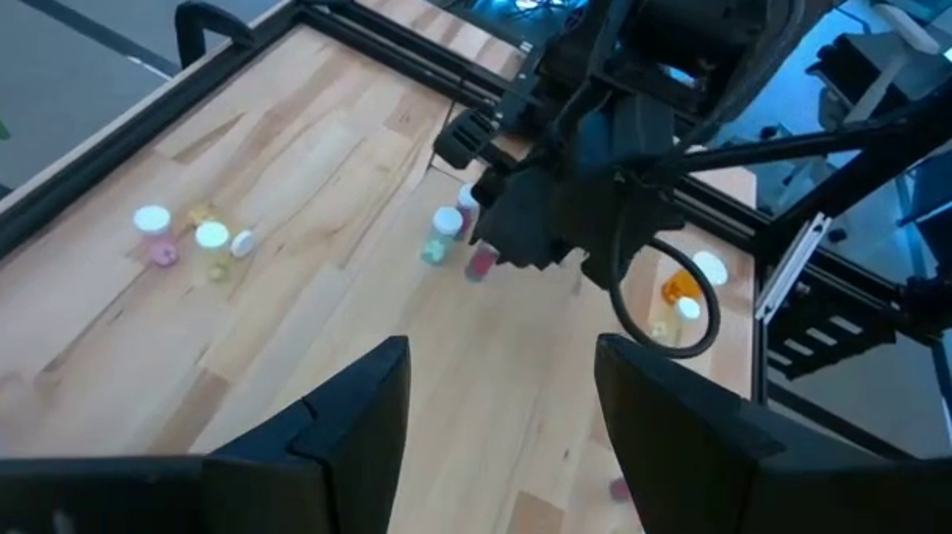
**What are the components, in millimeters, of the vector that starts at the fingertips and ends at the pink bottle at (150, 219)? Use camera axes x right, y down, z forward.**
(-267, -62, 312)

